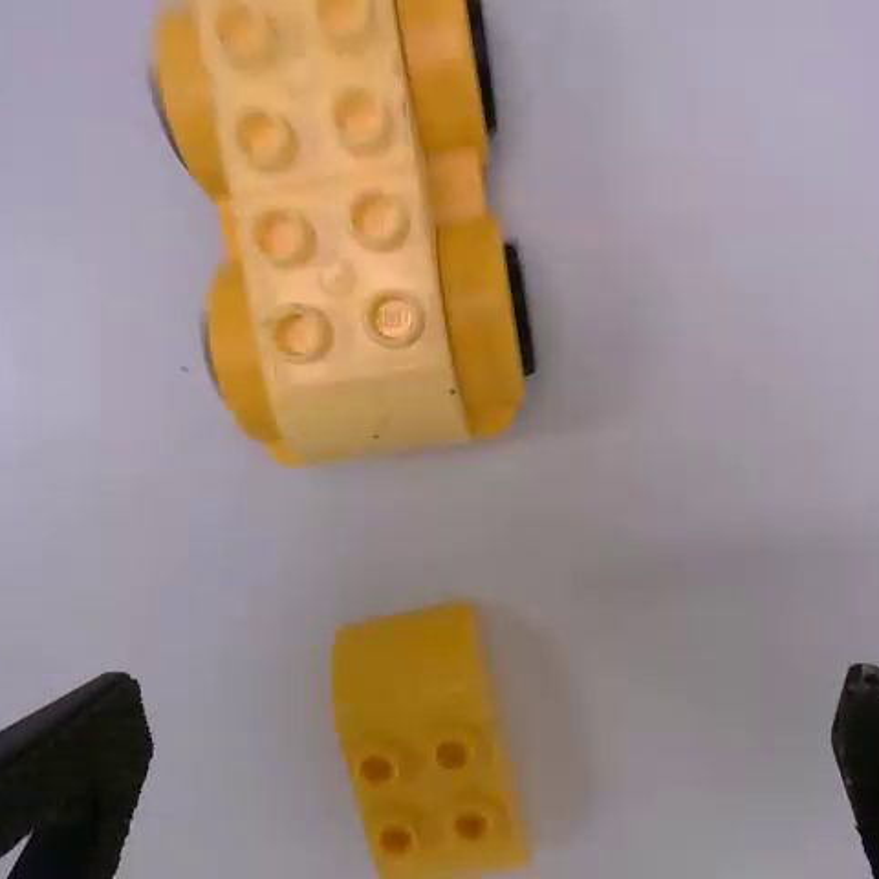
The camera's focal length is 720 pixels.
For the fingertips to be even with the small four-stud yellow block, the arm must advance 4 centimeters.
To be aimed dead at the small four-stud yellow block, I should move in my camera view down.
The side of the gripper that the small four-stud yellow block is on is the left.
